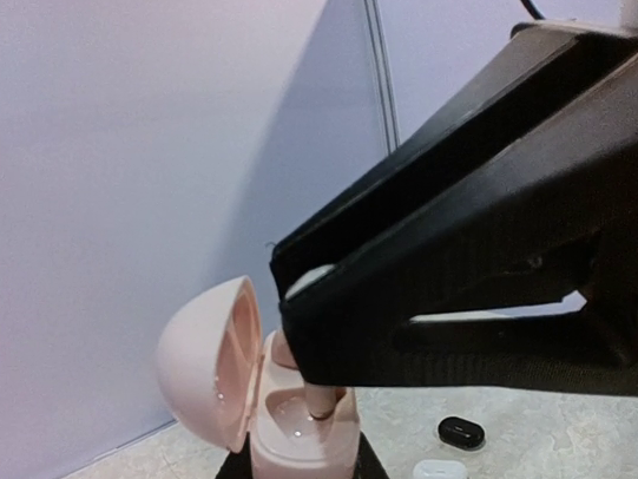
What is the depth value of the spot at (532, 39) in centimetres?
7.4 centimetres
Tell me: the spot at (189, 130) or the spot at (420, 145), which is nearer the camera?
The spot at (420, 145)
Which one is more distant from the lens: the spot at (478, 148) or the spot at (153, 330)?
The spot at (153, 330)
